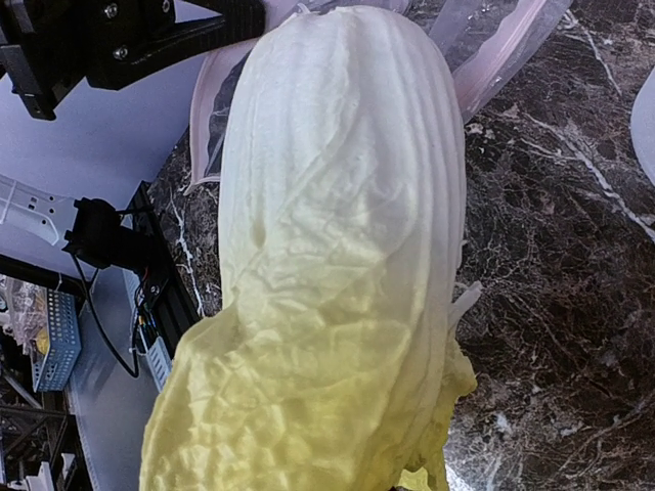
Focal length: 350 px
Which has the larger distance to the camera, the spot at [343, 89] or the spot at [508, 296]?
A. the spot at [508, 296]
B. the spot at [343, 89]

A.

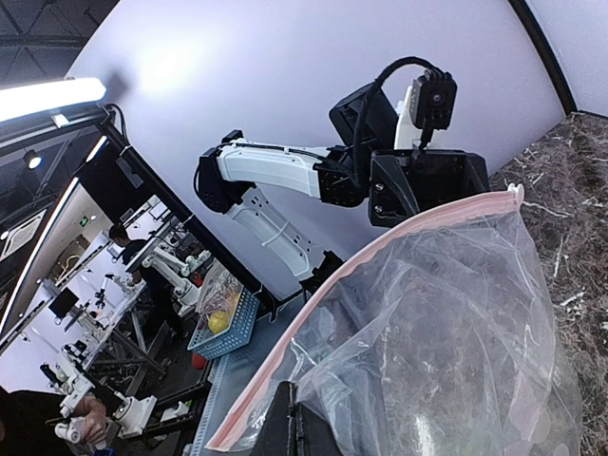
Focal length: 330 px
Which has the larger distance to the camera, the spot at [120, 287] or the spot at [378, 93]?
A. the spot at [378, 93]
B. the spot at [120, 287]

B.

